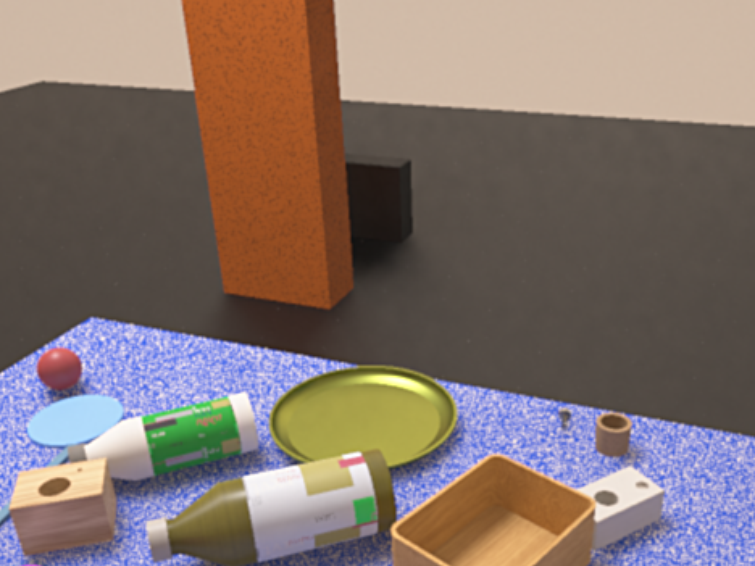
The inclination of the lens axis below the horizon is 24°.
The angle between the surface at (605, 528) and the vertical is 1°.
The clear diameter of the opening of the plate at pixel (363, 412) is 167 mm.
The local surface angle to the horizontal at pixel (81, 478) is 0°.
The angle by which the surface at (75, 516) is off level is 90°.
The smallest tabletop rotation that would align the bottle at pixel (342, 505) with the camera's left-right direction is 16°.
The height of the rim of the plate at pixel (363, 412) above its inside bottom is 11 mm.
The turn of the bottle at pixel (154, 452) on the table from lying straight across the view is 21°.
